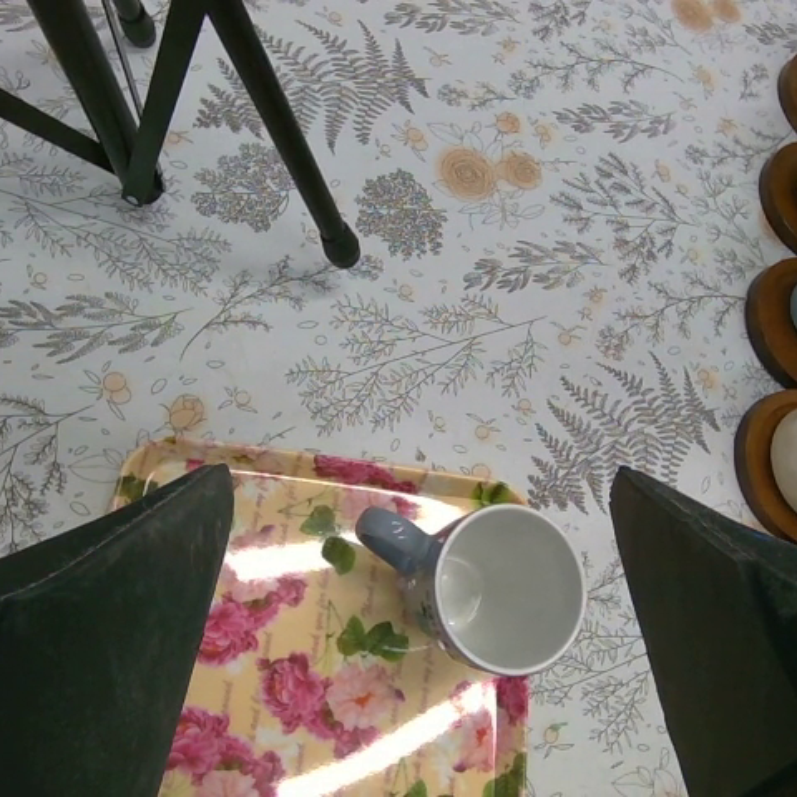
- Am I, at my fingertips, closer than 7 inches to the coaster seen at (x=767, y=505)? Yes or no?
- No
